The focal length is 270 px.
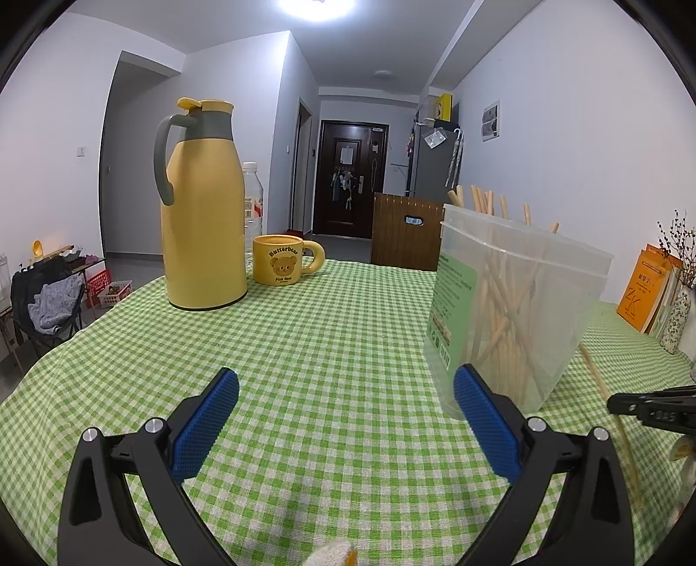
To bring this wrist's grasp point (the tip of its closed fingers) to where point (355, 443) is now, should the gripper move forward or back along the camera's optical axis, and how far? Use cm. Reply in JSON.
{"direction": "forward", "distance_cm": 6.0}

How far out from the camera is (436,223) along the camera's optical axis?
1206 mm

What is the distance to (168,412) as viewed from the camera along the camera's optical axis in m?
0.182

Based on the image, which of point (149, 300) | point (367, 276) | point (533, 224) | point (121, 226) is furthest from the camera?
point (121, 226)

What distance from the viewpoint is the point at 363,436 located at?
0.648ft

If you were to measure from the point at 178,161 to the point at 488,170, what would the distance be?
237.1 cm

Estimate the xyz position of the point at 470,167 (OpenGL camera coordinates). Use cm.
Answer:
(128.5, 129.9, -230.6)

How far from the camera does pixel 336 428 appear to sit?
8.00 inches

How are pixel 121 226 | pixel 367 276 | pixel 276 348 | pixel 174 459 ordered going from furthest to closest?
pixel 121 226 → pixel 367 276 → pixel 276 348 → pixel 174 459

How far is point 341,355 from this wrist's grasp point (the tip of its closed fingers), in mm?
176

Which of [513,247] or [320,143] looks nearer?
[513,247]

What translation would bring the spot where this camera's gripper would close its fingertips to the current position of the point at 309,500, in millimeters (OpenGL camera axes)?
(-24, -103, -8)

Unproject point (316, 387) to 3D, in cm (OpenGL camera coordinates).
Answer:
(-2.8, -9.1, -24.9)

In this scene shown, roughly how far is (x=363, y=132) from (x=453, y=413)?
15.831ft

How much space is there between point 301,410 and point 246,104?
2925mm

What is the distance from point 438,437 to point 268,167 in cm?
269.3

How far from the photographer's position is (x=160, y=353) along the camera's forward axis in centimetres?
25.4

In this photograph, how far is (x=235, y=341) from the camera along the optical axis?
11.94 inches

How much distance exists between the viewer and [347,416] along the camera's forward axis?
218mm

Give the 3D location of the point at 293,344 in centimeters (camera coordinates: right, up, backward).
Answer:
(-6.3, -6.0, -31.5)

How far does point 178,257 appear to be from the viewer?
327 millimetres

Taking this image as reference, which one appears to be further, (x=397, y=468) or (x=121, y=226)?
(x=121, y=226)

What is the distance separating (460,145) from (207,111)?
3.032 metres

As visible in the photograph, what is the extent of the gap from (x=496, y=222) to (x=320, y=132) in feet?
15.942

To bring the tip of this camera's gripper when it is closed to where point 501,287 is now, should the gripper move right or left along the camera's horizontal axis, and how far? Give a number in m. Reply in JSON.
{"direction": "right", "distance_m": 0.106}

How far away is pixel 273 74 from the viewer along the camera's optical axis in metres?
1.958

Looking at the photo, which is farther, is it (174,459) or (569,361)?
(569,361)
